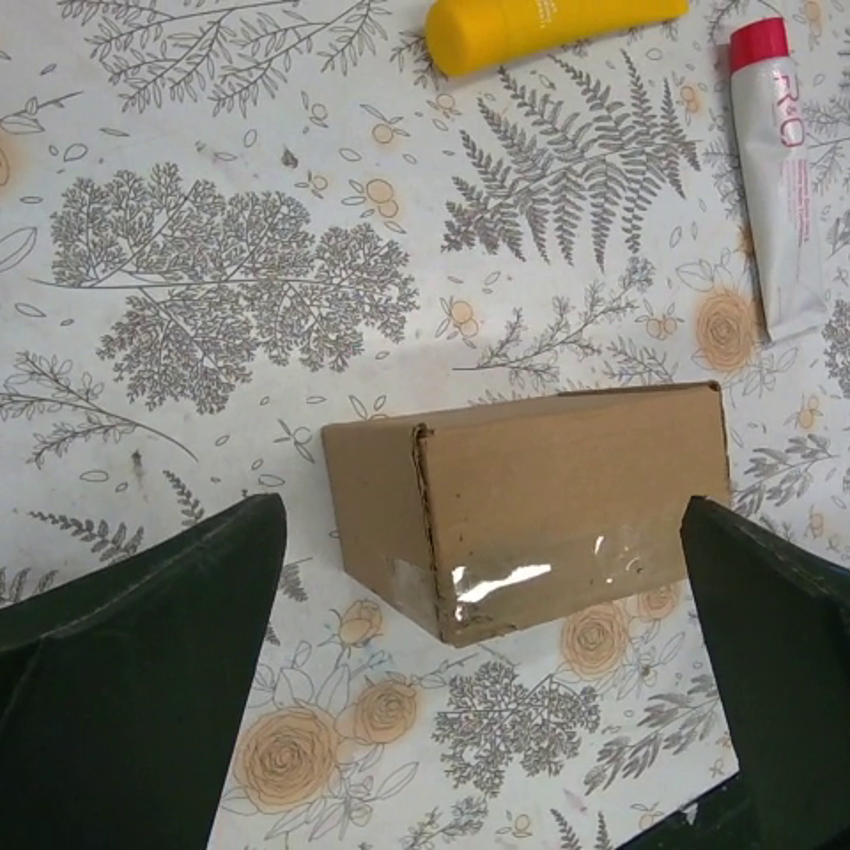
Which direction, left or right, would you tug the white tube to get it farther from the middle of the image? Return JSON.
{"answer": "right"}
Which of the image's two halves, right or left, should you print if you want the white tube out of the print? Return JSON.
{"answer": "left"}
